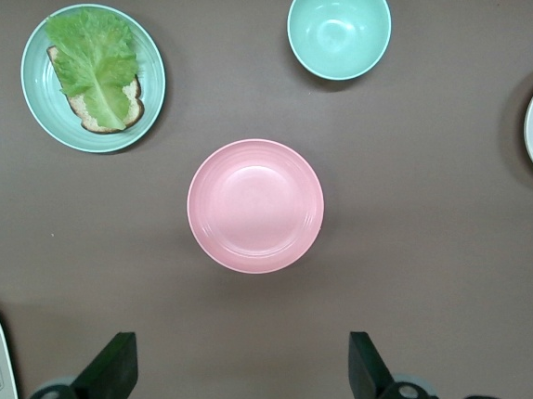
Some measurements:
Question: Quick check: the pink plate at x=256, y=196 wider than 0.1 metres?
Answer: Yes

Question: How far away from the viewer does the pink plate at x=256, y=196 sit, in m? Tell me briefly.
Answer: Approximately 0.542 metres.

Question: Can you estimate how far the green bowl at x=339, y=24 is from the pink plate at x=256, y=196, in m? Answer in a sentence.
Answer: I get 0.270 metres.

